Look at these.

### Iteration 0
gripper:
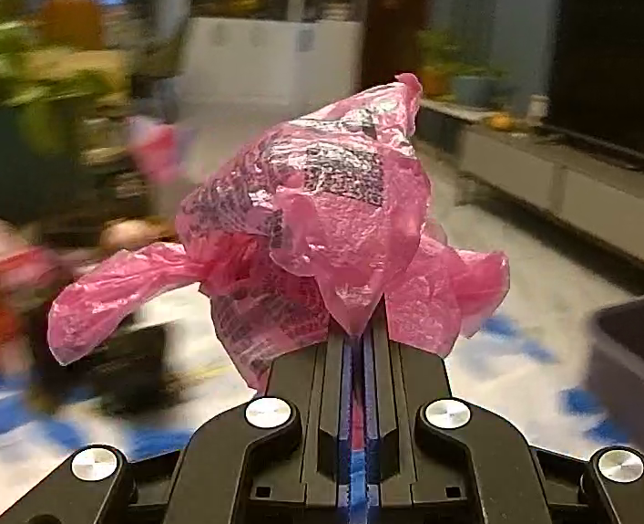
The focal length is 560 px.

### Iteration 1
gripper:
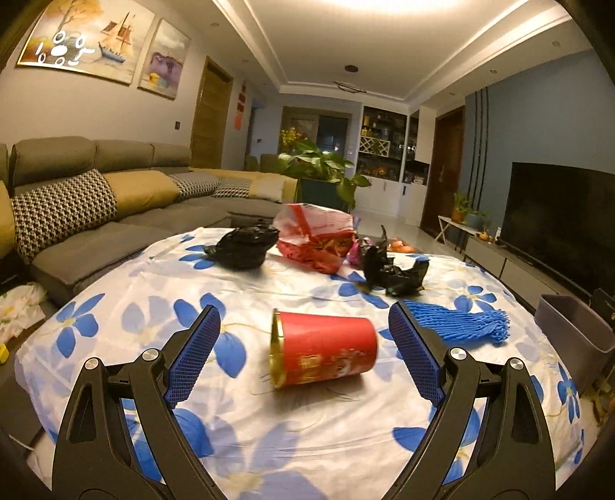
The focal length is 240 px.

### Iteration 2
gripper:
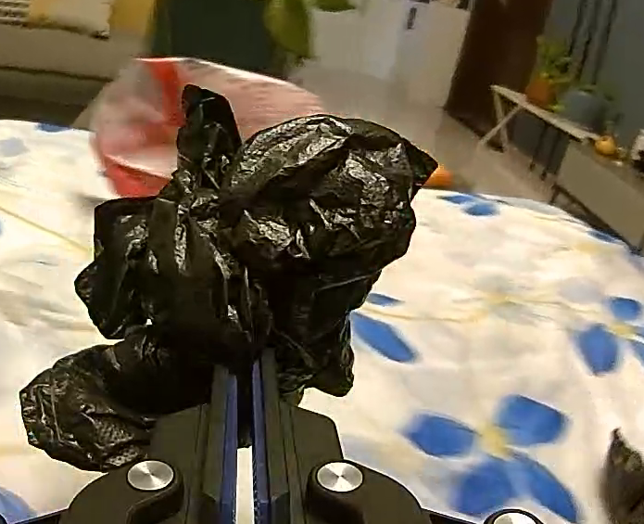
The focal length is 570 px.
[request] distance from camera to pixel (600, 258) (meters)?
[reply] 0.44
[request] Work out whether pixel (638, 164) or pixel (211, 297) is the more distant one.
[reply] pixel (638, 164)
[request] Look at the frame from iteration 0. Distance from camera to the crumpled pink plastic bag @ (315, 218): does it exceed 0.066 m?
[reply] Yes.
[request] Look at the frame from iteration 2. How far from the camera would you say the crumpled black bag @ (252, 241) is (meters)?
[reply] 0.12
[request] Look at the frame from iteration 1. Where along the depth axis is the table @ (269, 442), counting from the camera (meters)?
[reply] 0.12
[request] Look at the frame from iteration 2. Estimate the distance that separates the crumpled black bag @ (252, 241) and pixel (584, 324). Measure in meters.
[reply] 0.30
